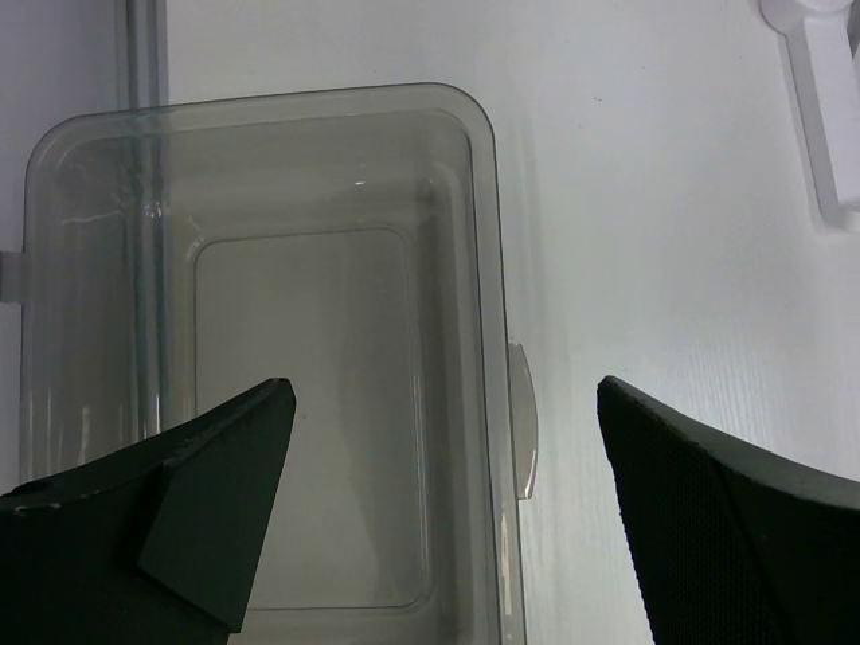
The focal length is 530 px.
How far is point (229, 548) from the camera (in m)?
0.11
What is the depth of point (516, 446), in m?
0.30
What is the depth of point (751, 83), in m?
0.40
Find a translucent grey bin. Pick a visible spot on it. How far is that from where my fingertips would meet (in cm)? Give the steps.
Where the fingertips would meet: at (440, 391), depth ≈ 14.9 cm
Translucent grey bin: at (219, 247), depth ≈ 42.2 cm
Ahead = object depth - fingertip depth = 42.2 - 14.9 = 27.3 cm
Right of the fingertips ≈ -17.6 cm
Down from the fingertips ≈ -8.0 cm
Total distance = √(ahead² + right² + down²) = √(27.3² + (-17.6)² + (-8.0)²) = 33.5 cm
